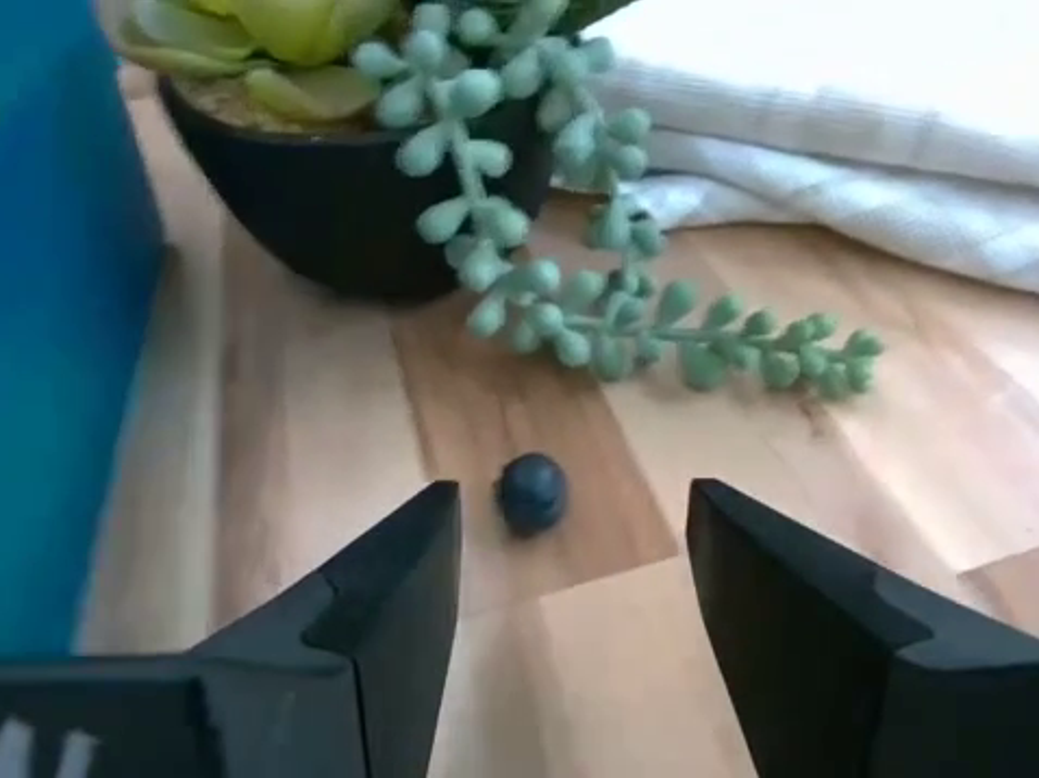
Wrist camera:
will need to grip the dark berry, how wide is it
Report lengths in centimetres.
1.4 centimeters or so.
